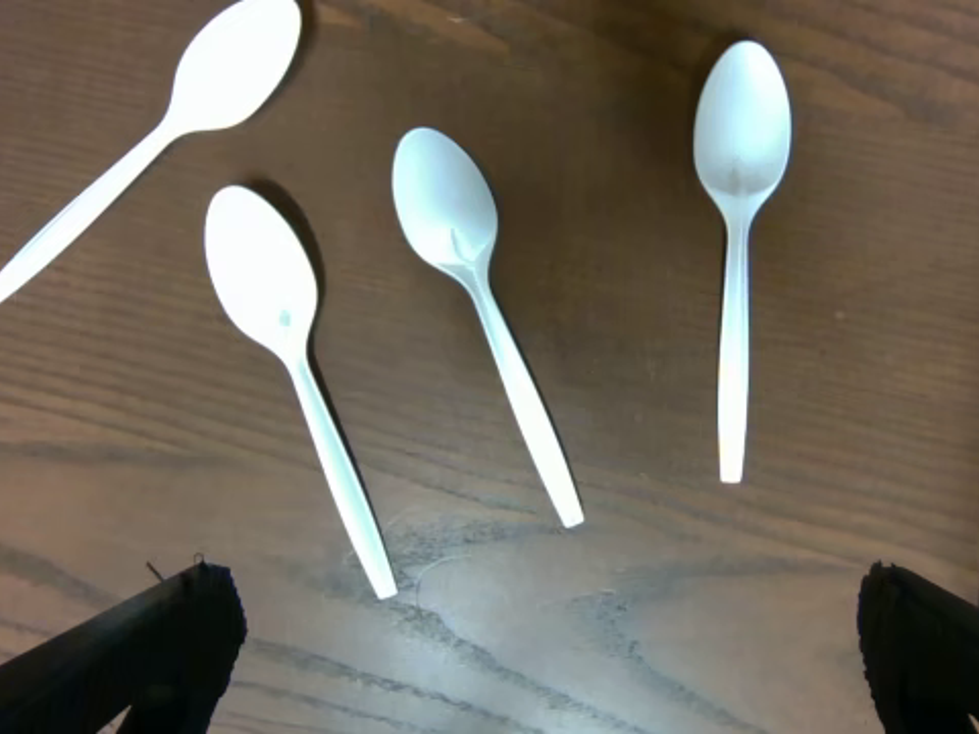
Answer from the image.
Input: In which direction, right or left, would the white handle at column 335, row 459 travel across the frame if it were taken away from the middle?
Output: Left
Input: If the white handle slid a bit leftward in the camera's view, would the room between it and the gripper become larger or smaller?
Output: Larger
